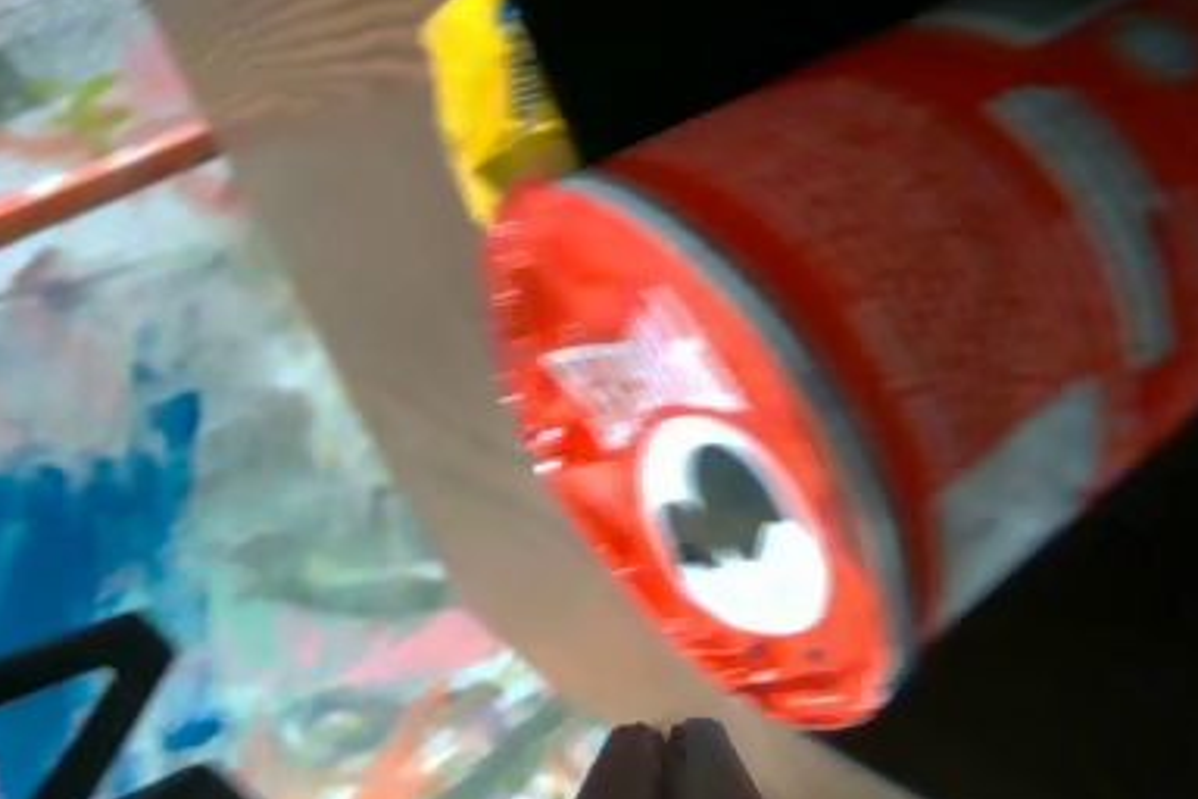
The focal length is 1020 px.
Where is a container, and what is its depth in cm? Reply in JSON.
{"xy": [881, 307], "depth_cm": 9.4}
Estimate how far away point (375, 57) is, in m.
0.397
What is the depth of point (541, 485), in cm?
51.5
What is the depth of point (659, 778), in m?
0.082
